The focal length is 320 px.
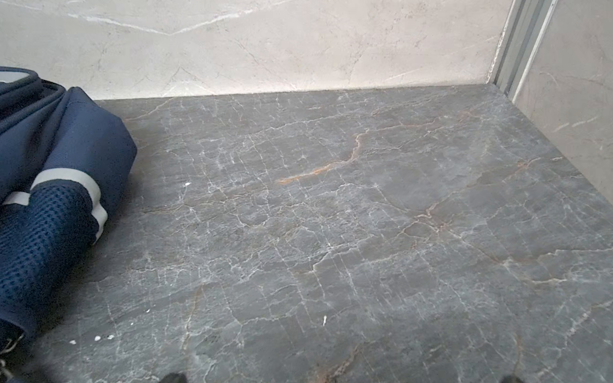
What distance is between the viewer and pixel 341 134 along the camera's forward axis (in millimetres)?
345

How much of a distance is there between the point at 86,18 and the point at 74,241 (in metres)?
0.298

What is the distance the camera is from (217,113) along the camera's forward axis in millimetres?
390

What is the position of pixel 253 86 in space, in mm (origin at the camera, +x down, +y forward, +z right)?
(-127, 433, -66)

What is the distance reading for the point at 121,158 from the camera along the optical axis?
0.892 ft

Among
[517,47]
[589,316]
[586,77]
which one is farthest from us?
[517,47]

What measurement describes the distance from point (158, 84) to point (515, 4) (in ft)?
1.492

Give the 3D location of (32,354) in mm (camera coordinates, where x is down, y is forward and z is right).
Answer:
(90, 200, -158)

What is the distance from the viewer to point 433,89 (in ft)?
1.338

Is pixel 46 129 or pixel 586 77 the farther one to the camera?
pixel 586 77

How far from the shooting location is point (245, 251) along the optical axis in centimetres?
24.2

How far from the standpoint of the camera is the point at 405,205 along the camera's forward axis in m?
0.263

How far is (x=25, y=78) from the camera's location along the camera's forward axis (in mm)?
283

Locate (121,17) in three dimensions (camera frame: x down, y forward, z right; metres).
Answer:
(-0.184, 0.399, -0.206)

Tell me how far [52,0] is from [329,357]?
1.500 feet

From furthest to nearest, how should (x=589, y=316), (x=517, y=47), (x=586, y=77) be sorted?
(x=517, y=47), (x=586, y=77), (x=589, y=316)

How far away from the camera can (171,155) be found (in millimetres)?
337

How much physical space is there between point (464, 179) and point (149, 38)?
15.24 inches

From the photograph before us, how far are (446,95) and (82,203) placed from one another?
0.387 metres

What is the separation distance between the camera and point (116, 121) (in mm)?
288

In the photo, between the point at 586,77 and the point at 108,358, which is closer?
the point at 108,358

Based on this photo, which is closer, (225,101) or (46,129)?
(46,129)

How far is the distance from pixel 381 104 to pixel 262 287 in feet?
0.863
